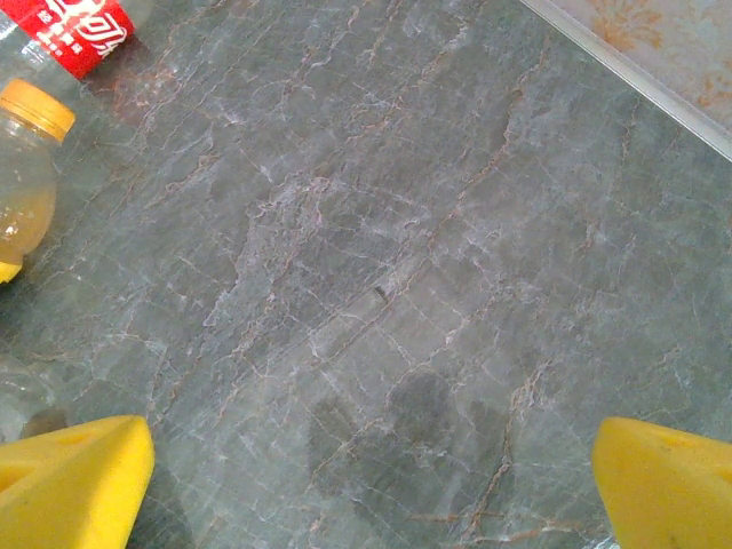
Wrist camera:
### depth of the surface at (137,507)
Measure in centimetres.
9 cm

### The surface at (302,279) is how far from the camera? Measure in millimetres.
222 mm

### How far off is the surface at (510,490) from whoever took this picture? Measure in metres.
0.19 m

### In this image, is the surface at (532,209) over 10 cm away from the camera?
yes

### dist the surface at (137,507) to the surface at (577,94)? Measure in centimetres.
26 cm

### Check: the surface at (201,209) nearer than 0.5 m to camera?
yes

